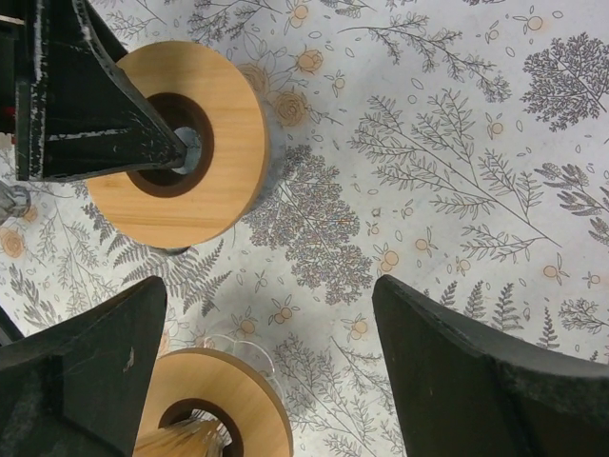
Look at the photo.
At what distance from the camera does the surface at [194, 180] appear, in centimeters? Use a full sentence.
In this image, the depth of the surface at [194, 180] is roughly 23.4 cm.
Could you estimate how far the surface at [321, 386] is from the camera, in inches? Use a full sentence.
Looking through the camera, the surface at [321, 386] is about 13.4 in away.
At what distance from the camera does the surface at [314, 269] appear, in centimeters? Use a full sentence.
From the lens, the surface at [314, 269] is about 33.4 cm away.
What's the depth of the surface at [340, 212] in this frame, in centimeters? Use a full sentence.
In camera coordinates, the surface at [340, 212] has a depth of 32.7 cm.
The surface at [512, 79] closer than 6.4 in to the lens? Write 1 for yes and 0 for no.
0
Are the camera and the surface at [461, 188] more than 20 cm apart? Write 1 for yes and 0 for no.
1
